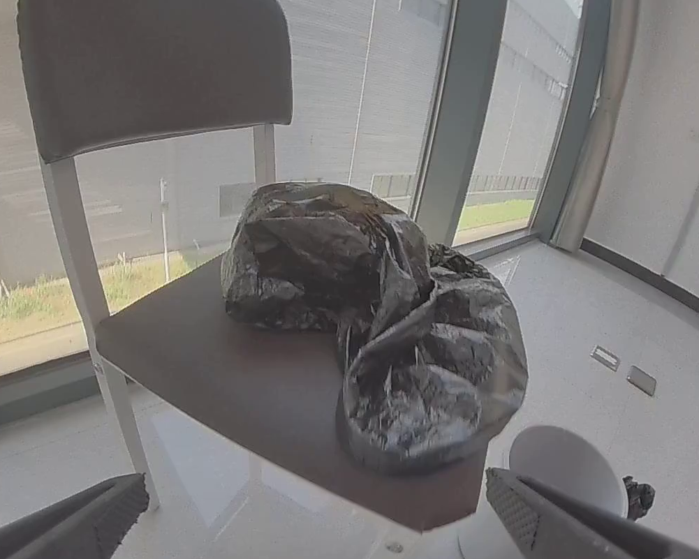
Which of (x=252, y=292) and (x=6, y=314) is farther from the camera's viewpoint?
(x=6, y=314)

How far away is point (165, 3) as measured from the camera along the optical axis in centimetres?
28.4

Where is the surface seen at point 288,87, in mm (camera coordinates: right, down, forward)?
(-90, -303, 527)

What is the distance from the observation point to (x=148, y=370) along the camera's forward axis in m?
0.274

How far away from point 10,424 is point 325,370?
2.542 ft

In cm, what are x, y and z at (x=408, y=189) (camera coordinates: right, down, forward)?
(21.9, -33.1, 132.4)

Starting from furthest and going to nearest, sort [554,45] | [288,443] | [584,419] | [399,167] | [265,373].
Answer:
[554,45]
[399,167]
[584,419]
[265,373]
[288,443]

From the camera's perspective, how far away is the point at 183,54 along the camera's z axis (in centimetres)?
32.6

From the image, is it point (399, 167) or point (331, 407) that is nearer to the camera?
point (331, 407)

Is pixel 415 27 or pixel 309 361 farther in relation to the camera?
pixel 415 27

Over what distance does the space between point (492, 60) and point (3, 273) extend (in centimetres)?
143.6

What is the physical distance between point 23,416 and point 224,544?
521mm

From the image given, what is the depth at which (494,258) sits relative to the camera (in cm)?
190.5

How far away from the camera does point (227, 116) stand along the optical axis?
1.376 ft

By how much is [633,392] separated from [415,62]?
52.59 inches

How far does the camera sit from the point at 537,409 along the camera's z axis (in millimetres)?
937

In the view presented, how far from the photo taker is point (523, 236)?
2.236m

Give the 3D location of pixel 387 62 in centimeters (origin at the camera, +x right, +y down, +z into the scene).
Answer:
(12.6, -64.8, 99.9)

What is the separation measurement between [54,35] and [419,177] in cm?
124.0

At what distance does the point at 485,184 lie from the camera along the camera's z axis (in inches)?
67.82

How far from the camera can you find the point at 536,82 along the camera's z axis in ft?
5.529

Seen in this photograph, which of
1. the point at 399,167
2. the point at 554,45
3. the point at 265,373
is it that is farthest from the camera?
the point at 554,45

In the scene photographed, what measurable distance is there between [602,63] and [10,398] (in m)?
3.111
